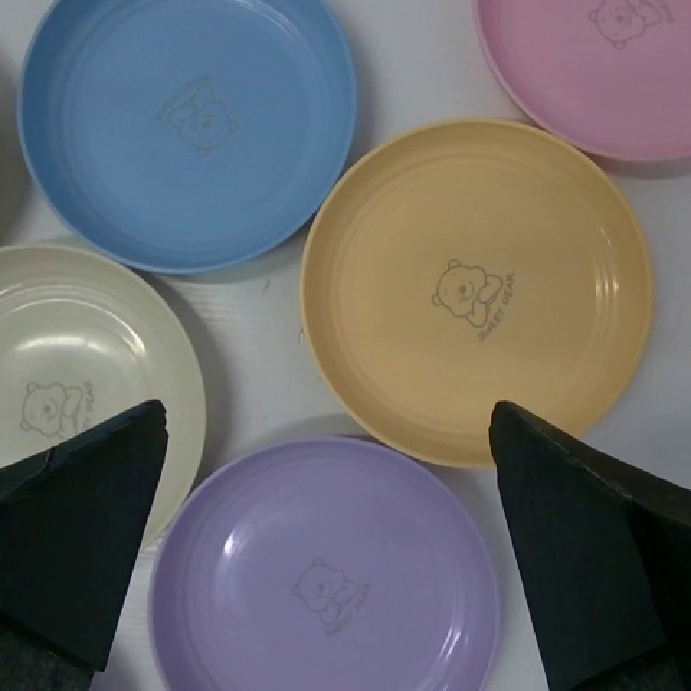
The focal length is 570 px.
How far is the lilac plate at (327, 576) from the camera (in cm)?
32.5
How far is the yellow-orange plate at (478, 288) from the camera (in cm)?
32.2
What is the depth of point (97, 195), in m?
0.347
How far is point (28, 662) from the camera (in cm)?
8.6
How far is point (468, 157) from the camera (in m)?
0.337
